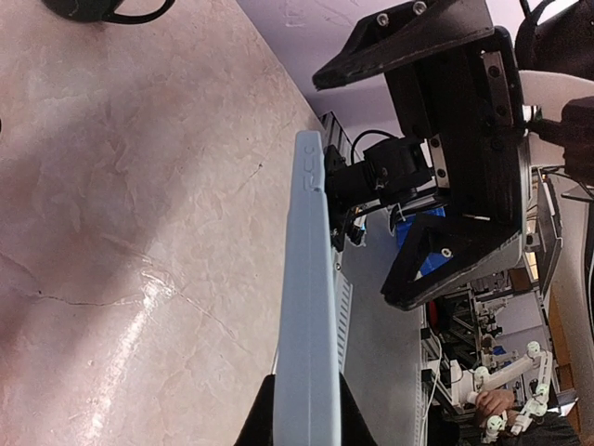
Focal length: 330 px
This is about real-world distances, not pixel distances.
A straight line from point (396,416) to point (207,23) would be 26.6 in long.
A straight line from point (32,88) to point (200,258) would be 7.1 in long.
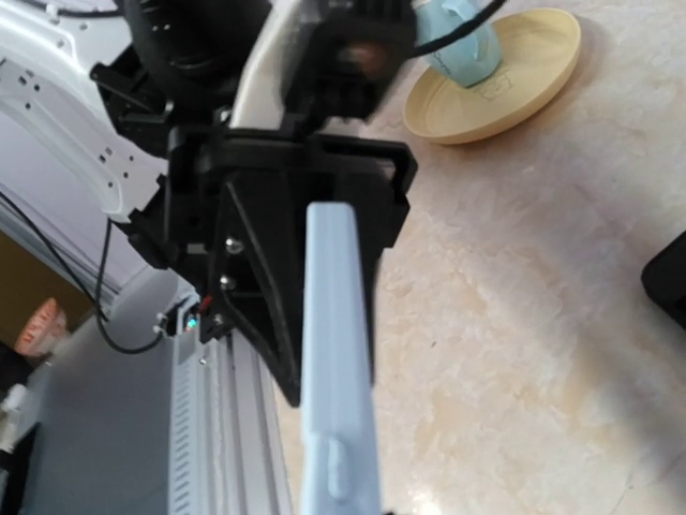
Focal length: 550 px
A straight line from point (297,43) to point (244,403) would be 15.0 in long.
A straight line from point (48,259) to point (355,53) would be 31.3 in long.
